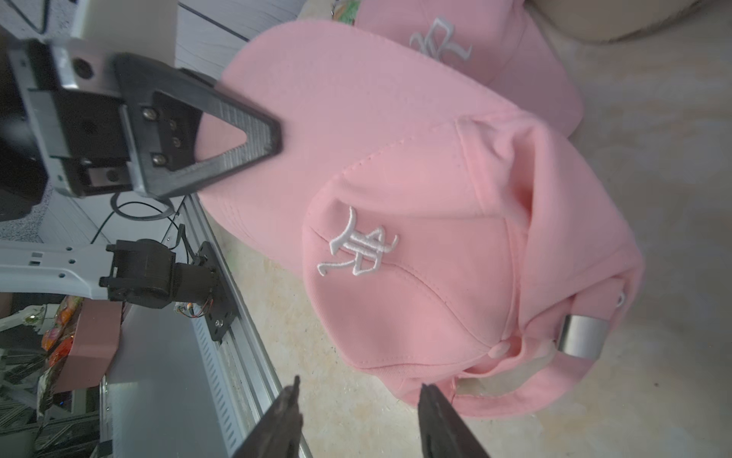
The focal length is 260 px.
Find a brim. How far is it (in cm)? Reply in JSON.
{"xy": [354, 92], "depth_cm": 11.9}
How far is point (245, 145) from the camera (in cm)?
13.2
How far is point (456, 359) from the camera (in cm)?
13.7
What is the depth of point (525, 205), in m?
0.11
